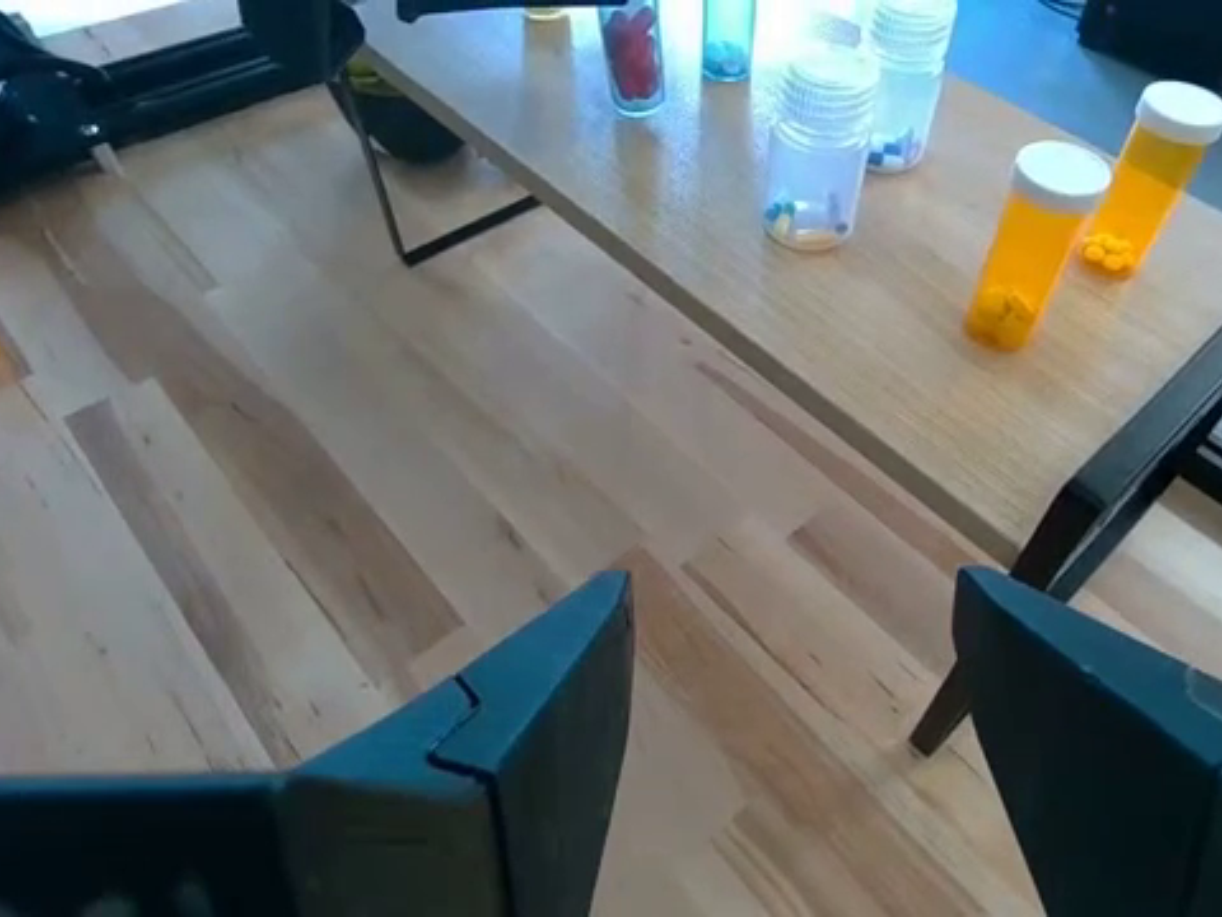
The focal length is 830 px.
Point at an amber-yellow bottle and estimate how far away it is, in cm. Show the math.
Location: (1185, 115)
Endpoints: (1119, 160), (1180, 198)
Apparent span = sqrt((1180 - 1119)**2 + (198 - 160)**2) = 72 px
Actual span ~ 2.3 cm
Depth = focal length * actual span / apparent span = 830 * 2.3 / 72 = 26.5 cm
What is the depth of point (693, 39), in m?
0.387
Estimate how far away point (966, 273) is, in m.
0.294
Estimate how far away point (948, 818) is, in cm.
32.0
